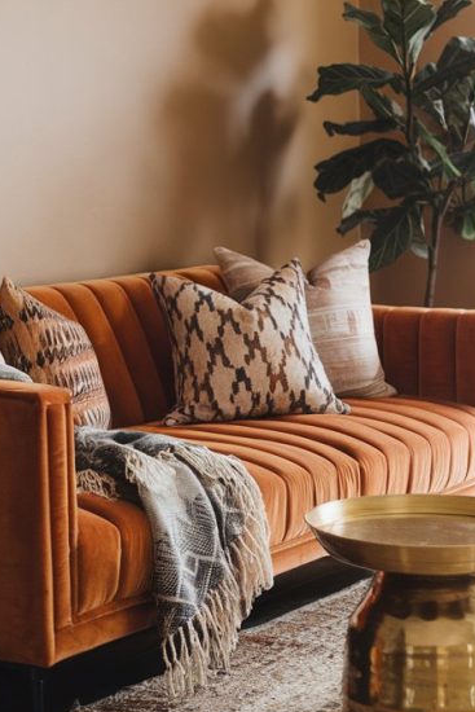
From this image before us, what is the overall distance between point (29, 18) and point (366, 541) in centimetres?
207

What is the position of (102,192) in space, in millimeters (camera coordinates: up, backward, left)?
(483, -4596, 397)

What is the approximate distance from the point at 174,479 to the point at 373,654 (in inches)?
21.4

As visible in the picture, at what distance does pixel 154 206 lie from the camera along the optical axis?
4.84 meters

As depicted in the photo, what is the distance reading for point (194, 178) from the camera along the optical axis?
5014mm

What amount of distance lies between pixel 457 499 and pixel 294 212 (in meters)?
2.54

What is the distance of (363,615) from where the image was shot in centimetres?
291

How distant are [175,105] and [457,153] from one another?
95 cm

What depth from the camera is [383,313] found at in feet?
15.2

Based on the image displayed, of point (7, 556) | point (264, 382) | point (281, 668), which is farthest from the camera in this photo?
point (264, 382)

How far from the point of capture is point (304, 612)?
12.6 ft

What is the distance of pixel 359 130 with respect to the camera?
5.24 meters

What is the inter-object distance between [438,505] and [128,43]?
208 cm

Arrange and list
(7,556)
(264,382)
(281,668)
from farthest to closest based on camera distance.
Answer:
(264,382), (281,668), (7,556)

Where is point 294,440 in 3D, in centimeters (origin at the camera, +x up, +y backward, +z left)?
(-20, -373, -13)

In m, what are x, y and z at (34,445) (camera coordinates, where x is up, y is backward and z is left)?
(-0.16, -2.78, 0.36)

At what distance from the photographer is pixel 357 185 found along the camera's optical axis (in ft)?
17.2

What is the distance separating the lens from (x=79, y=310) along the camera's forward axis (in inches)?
159

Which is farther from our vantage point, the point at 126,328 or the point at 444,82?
the point at 444,82

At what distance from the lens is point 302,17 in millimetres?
5527

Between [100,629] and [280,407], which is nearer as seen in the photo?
[100,629]

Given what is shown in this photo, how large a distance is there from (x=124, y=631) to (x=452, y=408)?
1.59m

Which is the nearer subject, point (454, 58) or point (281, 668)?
point (281, 668)
